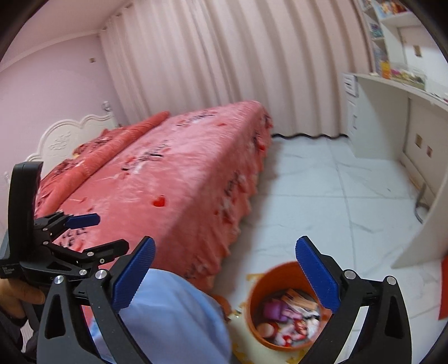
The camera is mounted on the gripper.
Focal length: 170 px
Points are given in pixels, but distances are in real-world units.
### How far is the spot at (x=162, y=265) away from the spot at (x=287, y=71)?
177.5 centimetres

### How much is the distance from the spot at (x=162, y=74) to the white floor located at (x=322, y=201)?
215.3 centimetres

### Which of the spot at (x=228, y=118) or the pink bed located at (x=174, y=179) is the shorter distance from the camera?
the pink bed located at (x=174, y=179)

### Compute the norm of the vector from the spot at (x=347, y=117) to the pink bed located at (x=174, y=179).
170.7 centimetres

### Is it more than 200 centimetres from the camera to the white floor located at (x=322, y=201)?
no

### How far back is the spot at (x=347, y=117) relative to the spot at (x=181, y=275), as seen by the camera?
80.8 centimetres

